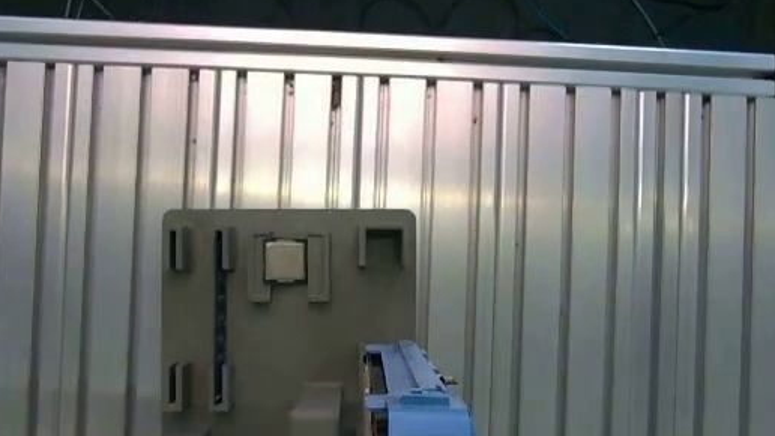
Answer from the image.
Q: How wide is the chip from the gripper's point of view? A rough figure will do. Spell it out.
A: Three centimetres.
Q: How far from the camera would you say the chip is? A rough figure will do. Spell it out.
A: Forty-eight centimetres.
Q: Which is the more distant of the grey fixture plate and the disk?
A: The grey fixture plate.
